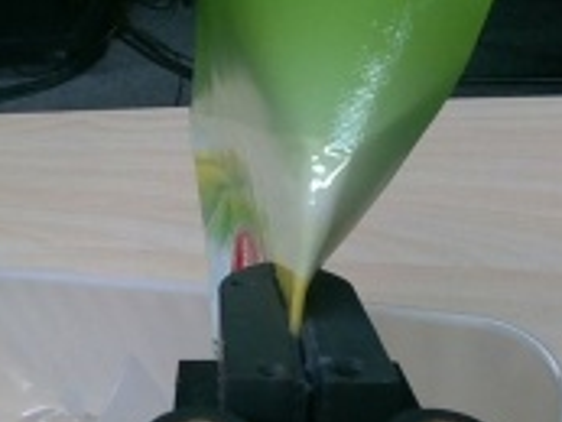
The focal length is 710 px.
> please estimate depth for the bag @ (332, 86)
10 cm
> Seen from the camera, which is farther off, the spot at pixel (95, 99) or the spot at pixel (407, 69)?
The spot at pixel (95, 99)
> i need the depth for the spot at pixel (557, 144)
38 cm
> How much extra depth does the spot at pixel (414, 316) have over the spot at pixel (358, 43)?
11 cm
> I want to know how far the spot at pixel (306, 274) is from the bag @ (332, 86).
3 cm
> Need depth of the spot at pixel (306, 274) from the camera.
10 cm
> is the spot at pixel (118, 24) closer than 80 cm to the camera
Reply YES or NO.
NO
